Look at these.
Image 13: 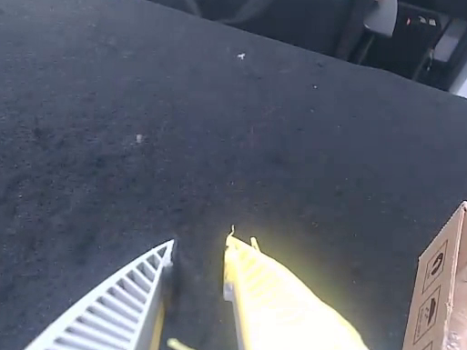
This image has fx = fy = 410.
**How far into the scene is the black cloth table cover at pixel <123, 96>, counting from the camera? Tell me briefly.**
32.9 cm, roughly.

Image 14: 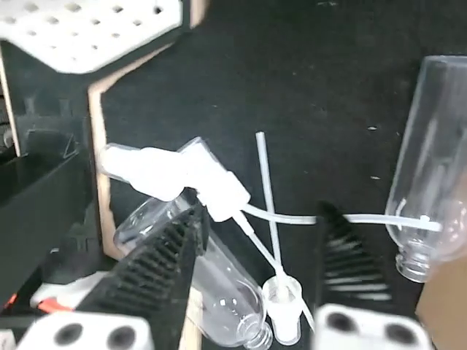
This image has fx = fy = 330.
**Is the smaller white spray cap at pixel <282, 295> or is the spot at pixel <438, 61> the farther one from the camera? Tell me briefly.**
The farther one is the smaller white spray cap at pixel <282, 295>.

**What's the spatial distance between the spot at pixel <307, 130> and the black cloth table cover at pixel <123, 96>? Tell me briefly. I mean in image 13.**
Somewhere around 15.1 cm.

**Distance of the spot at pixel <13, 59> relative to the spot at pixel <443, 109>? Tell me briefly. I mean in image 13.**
I'd say 37.9 cm.

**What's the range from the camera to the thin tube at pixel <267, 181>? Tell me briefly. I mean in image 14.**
It's 18.4 cm away.

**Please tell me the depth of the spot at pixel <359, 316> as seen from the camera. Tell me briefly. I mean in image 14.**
It's 7.7 cm away.

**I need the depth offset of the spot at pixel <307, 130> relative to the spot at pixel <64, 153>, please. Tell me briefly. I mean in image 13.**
About 5.8 cm further away.

